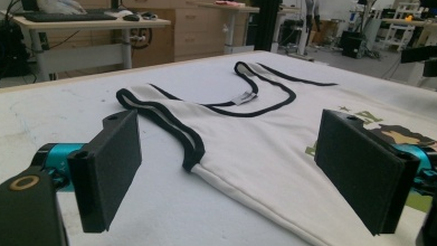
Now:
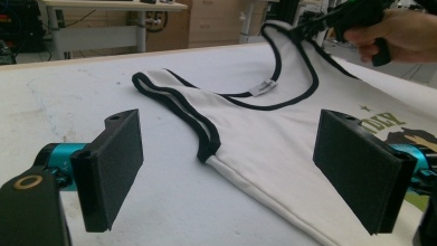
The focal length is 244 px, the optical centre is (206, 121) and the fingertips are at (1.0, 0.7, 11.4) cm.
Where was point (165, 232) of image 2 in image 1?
[153, 241]
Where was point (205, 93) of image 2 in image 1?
[188, 104]
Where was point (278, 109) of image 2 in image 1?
[261, 114]
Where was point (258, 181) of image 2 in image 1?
[243, 185]
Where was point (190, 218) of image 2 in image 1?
[177, 226]
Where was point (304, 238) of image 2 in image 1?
[289, 237]
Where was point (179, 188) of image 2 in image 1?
[165, 198]
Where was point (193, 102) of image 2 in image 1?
[177, 114]
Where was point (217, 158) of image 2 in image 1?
[201, 166]
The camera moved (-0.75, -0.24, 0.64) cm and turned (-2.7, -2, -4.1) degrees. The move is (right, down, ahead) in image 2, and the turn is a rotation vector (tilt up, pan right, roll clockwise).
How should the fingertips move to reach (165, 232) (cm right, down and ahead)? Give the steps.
Same point in image 1: (153, 241)
Lens distortion: small
Without the rotation = (153, 241) rotated by (2.7, 2, 4.1) degrees = (155, 223)
Parallax in x = 155 - 165 = -10 px
Pixels from centre = 155 - 206 = -51 px
Depth = (focal length × move right - pixels from centre × move ahead) / parallax = (244 × (-0.75) - (-51) × 0.64) / (-10) = (-183 - (-32.64)) / (-10) = -150.36 / (-10) = 15.0 cm
Right of the camera = (x - centre x) × depth / focal length = (165 - 206) × 15.0 / 244 = -2.5 cm
Down from the camera = (y - centre y) × depth / focal length = (232 - 121) × 15.0 / 244 = 6.8 cm
From the fingertips = (right, down, depth) - fingertips = (-2.5, 6.8, 15.0) - (1.0, 0.7, 11.4) = (-3.5, 6.1, 3.6) cm
Between the fingers? no
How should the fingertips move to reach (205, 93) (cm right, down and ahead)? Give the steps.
Same point in image 1: (188, 104)
Lens distortion: small
Without the rotation = (188, 104) rotated by (2.7, 2, 4.1) degrees = (198, 92)
Parallax in x = 198 - 205 = -7 px, too small to triangulate
Depth ≈ 29.4 cm
Right of the camera = (x - centre x) × depth / focal length = (205 - 206) × 29.4 / 244 = -0.1 cm
Down from the camera = (y - centre y) × depth / focal length = (93 - 121) × 29.4 / 244 = -3.4 cm
From the fingertips = (right, down, depth) - fingertips = (-0.1, -3.4, 29.4) - (1.0, 0.7, 11.4) = (-1.1, -4.1, 18.0) cm
Between the fingers? no
